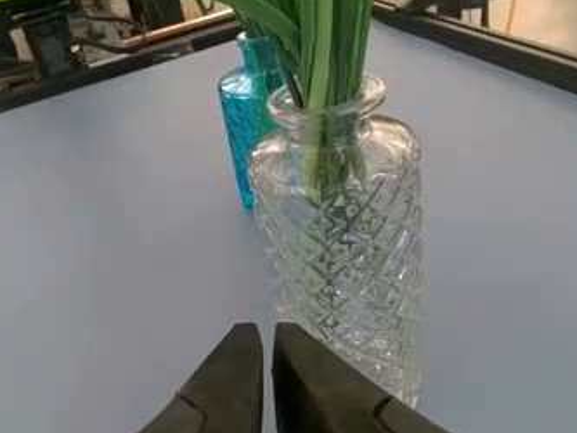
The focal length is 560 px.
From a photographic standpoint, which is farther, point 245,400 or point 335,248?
point 335,248

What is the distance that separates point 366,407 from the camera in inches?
2.80

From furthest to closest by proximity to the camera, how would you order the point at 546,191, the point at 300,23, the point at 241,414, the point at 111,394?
1. the point at 546,191
2. the point at 111,394
3. the point at 300,23
4. the point at 241,414

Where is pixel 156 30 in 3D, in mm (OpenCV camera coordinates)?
(-173, -242, 730)

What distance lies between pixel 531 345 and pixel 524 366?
0.01m

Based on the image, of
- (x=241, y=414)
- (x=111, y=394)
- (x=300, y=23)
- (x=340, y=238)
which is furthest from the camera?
(x=111, y=394)

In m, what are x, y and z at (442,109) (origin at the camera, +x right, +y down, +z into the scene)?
(0.117, -0.082, 0.459)

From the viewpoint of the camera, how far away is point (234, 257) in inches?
13.14

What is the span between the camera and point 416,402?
234 mm

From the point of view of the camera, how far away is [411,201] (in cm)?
17.8

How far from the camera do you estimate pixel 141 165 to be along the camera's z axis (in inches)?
17.87

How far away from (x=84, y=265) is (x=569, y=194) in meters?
0.29

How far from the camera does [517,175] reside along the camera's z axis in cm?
36.7

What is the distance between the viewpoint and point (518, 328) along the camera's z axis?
0.26m

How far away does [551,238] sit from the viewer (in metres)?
0.31

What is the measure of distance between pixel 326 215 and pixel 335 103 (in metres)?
0.03

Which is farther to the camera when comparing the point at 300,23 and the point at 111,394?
the point at 111,394

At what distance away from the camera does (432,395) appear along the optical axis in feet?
0.77

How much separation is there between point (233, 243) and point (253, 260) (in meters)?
0.02

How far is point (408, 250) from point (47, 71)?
60.5cm

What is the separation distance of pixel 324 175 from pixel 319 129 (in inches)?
0.53

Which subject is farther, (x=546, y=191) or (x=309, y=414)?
(x=546, y=191)

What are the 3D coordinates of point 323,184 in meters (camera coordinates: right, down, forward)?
(0.009, -0.009, 0.169)
